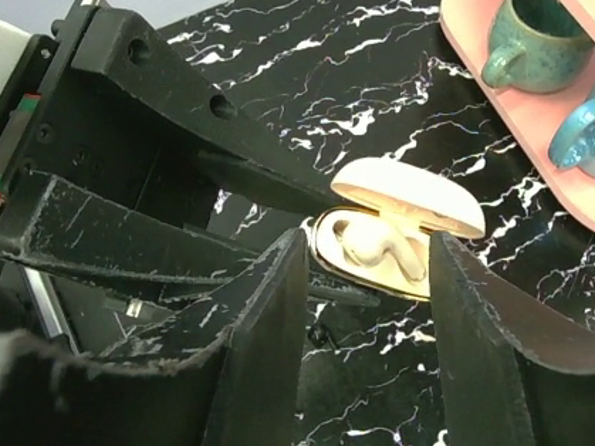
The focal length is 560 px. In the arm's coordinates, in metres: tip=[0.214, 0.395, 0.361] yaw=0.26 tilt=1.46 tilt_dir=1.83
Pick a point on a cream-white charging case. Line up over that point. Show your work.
Cream-white charging case: at (413, 199)
Going straight down, the gripper lands at: (355, 436)
Gap right in the picture: about 0.016 m
Gap up in the picture: about 0.023 m
Picture right, in the arm's axes = (cos(yaw), sin(yaw)) = (cos(0.26), sin(0.26)) = (0.966, 0.257)
Picture up, in the arm's axes = (-sin(yaw), cos(yaw)) = (-0.257, 0.966)
Move = gap right * picture right + gap up * picture up = 0.016 * (0.966, 0.257) + 0.023 * (-0.257, 0.966) = (0.010, 0.026) m
Goal = tip + move = (0.214, 0.395) + (0.010, 0.026) = (0.224, 0.421) m
Length of the move = sqrt(0.010^2 + 0.026^2) = 0.028 m
Lined up to begin with (within 0.02 m)? 0.028 >= 0.02, so no
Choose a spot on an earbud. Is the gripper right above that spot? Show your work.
Earbud: at (367, 237)
Going straight down, the gripper lands at: (355, 436)
Gap right in the picture: about 0.001 m
Gap up in the picture: about 0.017 m
Picture right, in the arm's axes = (cos(yaw), sin(yaw)) = (cos(0.26), sin(0.26)) = (0.966, 0.257)
Picture up, in the arm's axes = (-sin(yaw), cos(yaw)) = (-0.257, 0.966)
Move = gap right * picture right + gap up * picture up = 0.001 * (0.966, 0.257) + 0.017 * (-0.257, 0.966) = (-0.003, 0.017) m
Goal = tip + move = (0.214, 0.395) + (-0.003, 0.017) = (0.211, 0.412) m
Length of the move = sqrt((-0.003)^2 + 0.017^2) = 0.017 m
Lined up (within 0.02 m)? 0.017 < 0.02, so yes
